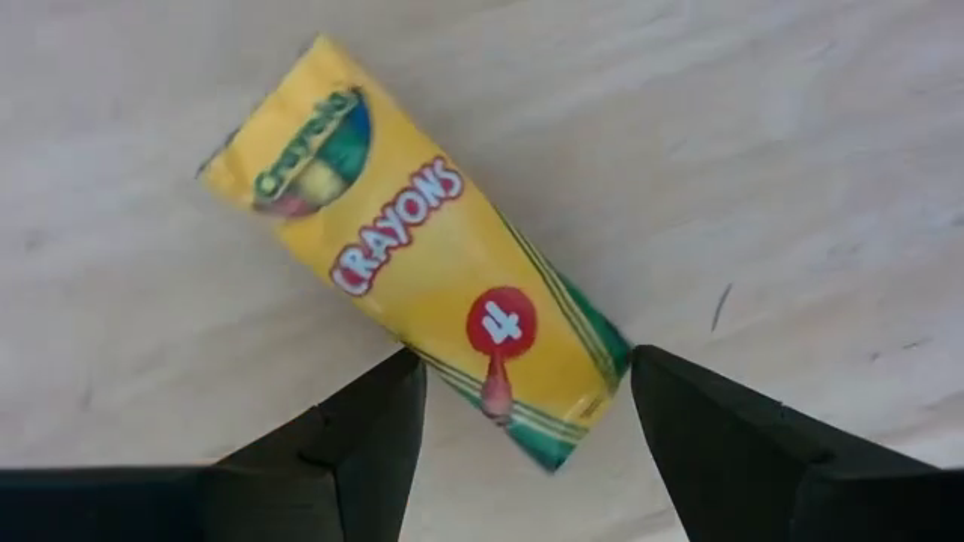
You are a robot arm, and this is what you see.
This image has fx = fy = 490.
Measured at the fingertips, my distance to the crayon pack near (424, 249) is 36 millimetres.
